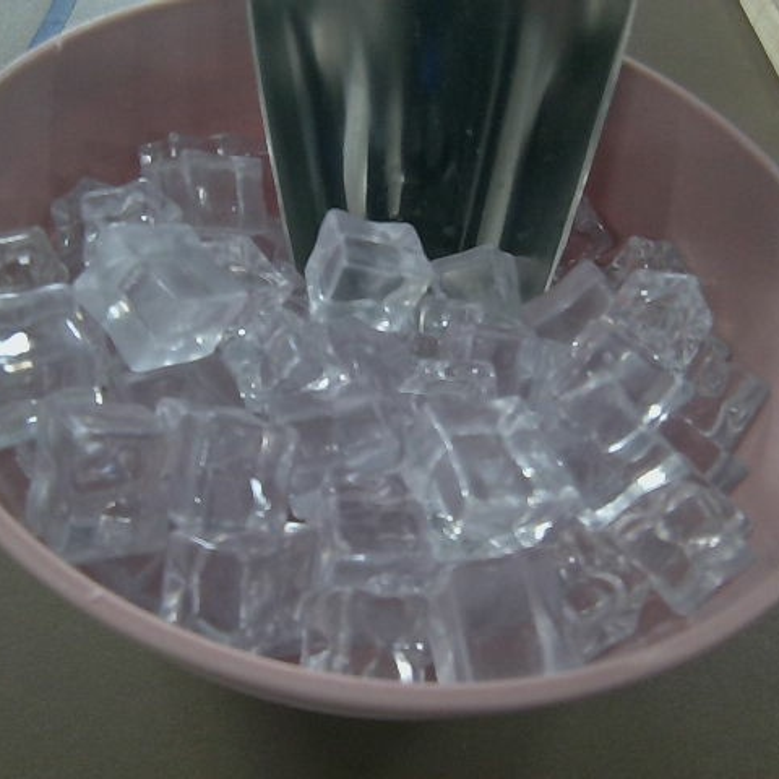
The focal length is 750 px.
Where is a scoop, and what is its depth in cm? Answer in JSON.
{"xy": [448, 117], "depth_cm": 19.4}
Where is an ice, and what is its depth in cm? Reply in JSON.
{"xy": [156, 288], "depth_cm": 17.3}
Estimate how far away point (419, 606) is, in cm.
14.9
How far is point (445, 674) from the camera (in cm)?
14.3
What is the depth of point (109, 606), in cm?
11.8
